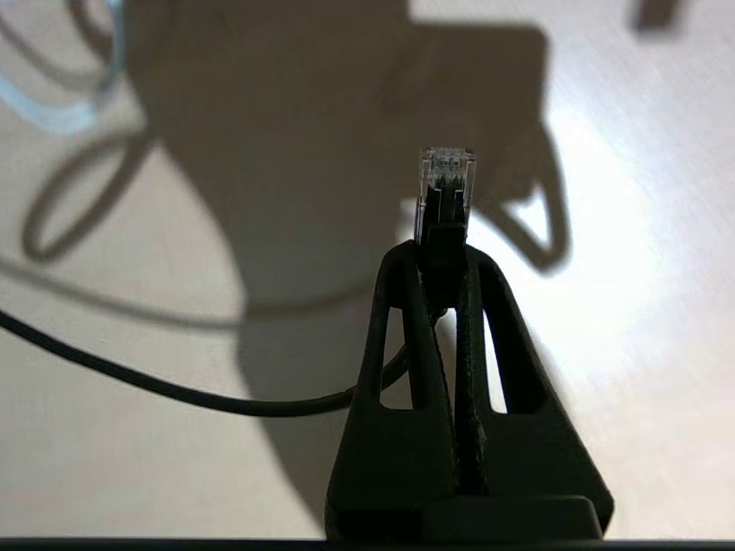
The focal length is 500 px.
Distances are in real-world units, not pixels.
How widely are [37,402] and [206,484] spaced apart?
0.273 ft

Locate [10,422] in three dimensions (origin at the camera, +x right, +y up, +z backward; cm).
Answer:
(-16.3, -6.8, -23.5)

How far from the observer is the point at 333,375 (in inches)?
8.27

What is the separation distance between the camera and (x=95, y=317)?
0.211m

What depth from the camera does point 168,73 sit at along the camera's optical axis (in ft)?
0.560

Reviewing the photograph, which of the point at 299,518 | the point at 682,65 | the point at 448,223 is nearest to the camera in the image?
the point at 448,223

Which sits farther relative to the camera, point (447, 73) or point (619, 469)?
point (619, 469)

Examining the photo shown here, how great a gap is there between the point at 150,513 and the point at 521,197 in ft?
0.734

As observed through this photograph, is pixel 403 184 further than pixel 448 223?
Yes

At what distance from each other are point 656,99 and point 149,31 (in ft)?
0.547

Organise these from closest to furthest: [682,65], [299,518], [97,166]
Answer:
[682,65] < [97,166] < [299,518]

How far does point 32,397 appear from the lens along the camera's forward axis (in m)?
0.228

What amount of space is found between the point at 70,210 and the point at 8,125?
0.124 ft

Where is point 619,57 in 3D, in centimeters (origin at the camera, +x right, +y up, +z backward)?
(8.1, 7.0, -15.5)

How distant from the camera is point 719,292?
0.565 ft

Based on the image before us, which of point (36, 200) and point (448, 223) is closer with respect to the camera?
point (448, 223)

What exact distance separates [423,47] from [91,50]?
110 millimetres

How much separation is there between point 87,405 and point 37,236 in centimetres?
7.7

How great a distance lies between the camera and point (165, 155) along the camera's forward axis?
0.597 ft

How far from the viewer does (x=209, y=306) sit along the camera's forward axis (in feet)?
0.670

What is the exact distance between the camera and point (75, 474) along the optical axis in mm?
240

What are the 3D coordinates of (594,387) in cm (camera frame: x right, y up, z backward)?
(9.0, -4.4, -19.1)

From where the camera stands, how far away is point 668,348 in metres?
0.181
